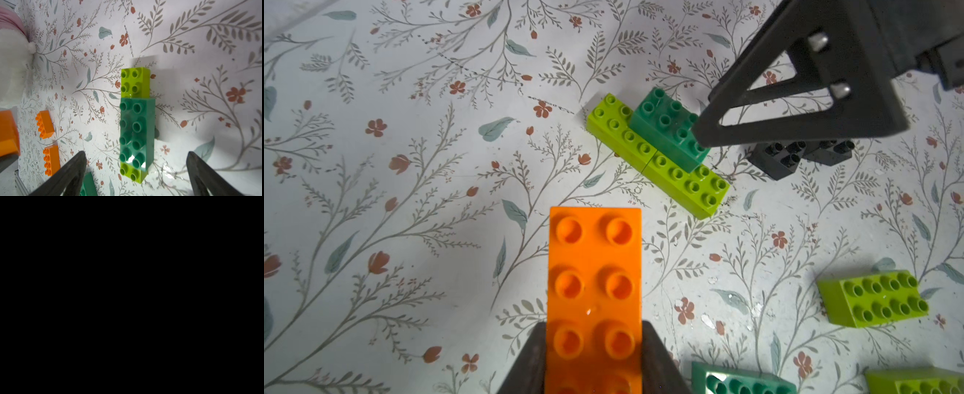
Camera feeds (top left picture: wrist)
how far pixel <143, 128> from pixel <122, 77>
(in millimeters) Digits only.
62
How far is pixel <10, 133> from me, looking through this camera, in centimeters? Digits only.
13.2
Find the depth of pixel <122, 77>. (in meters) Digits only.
0.133
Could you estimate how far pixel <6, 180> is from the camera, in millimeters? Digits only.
586
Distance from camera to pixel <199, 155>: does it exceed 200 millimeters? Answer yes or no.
No.
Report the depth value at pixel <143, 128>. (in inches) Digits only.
4.0
